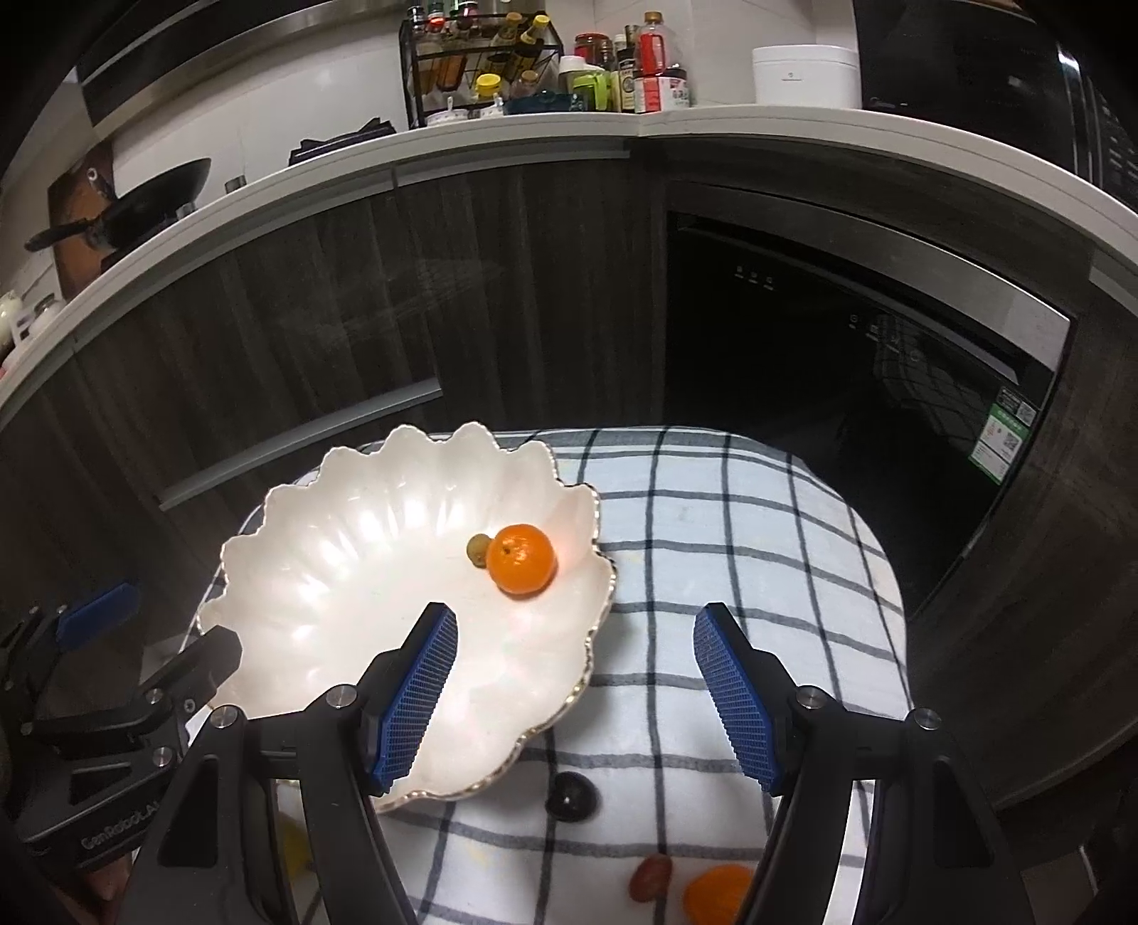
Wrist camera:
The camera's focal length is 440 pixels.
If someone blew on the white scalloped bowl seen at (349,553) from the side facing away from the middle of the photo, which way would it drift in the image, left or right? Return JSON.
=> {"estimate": "right"}
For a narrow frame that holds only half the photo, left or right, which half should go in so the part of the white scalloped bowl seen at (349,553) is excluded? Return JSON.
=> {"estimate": "right"}
